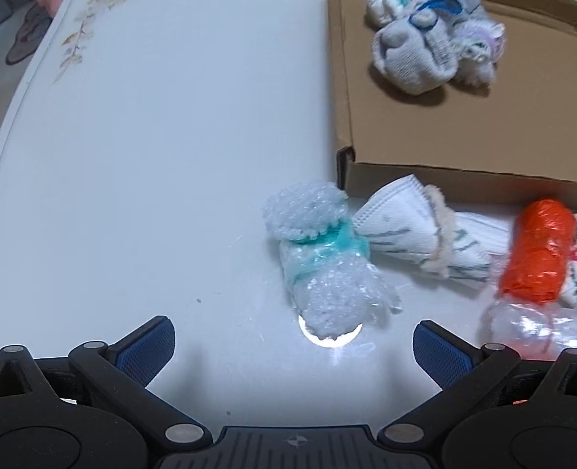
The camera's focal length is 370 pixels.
Prompt: Depth to the orange bag roll seen at (538, 249), please. I need it in cm. Just the number.
Response: 18.6

Prompt: Please tell me the depth of the cardboard tray seen at (546, 110) as seen from the camera. I need it in cm. Just the number.
Response: 23.4

Prompt: is the white mask roll seen at (418, 234) closer than 9cm to the camera
Response: no

Prompt: Is distance camera to the spot at (7, 62) smaller than 40cm?
Response: no

Prompt: Say the depth of the spot at (278, 79). I need it in cm. Just the number.
Response: 26.0

Prompt: What depth does the camera see the spot at (69, 219) at (cm)? Just the number.
Response: 23.2

Prompt: What is the depth value of the spot at (145, 54) (cm)? Just the number.
Response: 28.4

Prompt: Which would the camera see as farther away: the spot at (213, 128) or the spot at (437, 193)?
Response: spot at (213, 128)

